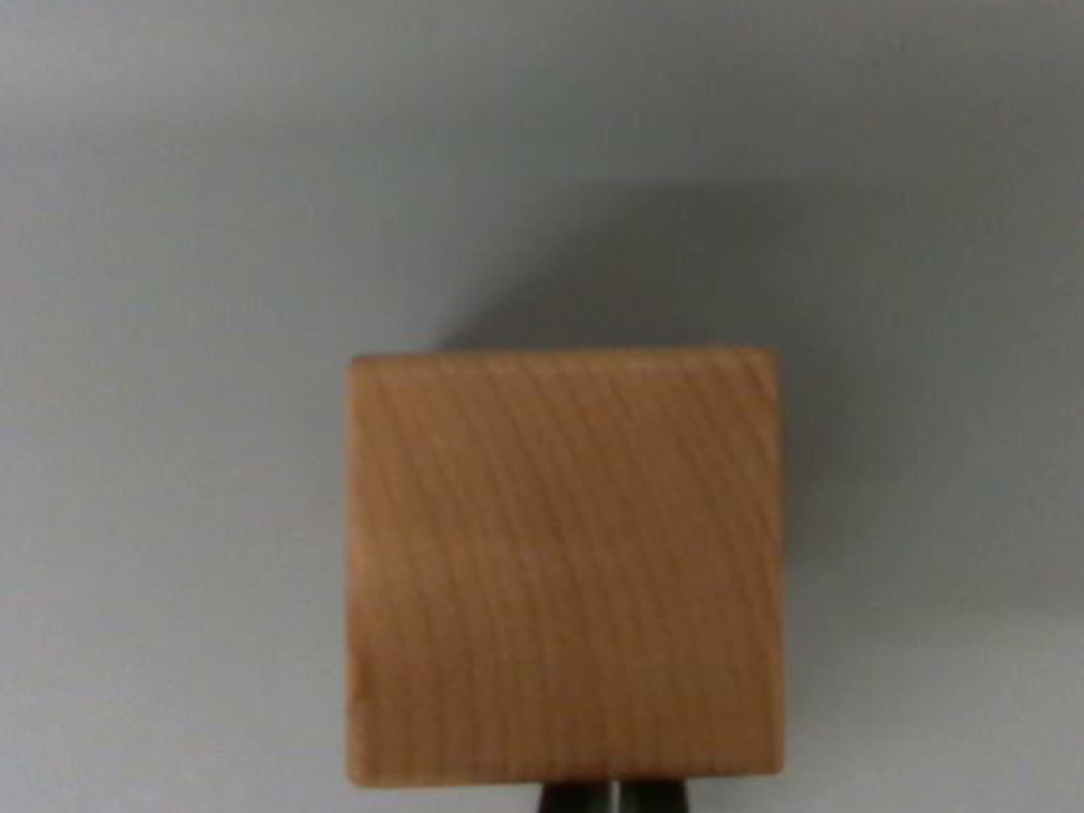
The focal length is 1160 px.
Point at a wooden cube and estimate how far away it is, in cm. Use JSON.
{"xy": [566, 567], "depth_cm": 11.8}
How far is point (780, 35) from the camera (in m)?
0.161
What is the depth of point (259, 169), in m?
0.160
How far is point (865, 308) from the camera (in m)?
0.161
